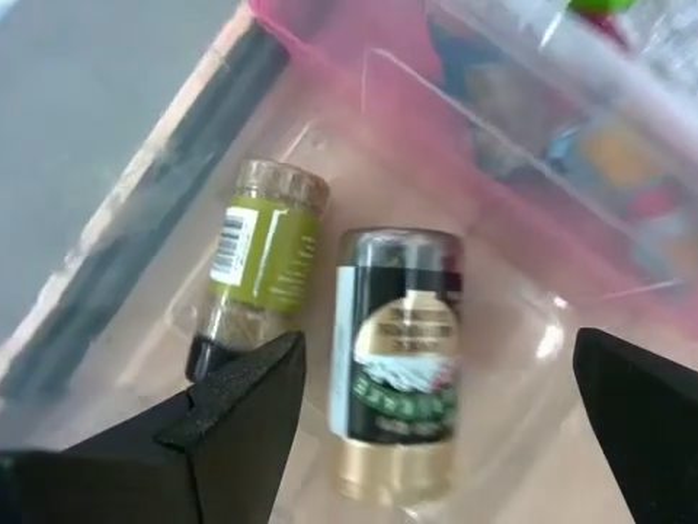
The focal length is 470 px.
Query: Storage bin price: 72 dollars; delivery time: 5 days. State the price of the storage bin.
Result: The storage bin's price is 72 dollars.
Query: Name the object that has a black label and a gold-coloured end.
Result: A small glass jar.
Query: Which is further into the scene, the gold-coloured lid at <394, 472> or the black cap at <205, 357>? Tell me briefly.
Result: The black cap, by depth.
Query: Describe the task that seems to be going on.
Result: The gripper seems to be reaching into a clear bin to pick up a small jar.
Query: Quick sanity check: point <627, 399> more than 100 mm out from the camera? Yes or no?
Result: No
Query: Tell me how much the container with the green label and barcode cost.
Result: I can't tell what it cost from the photo.
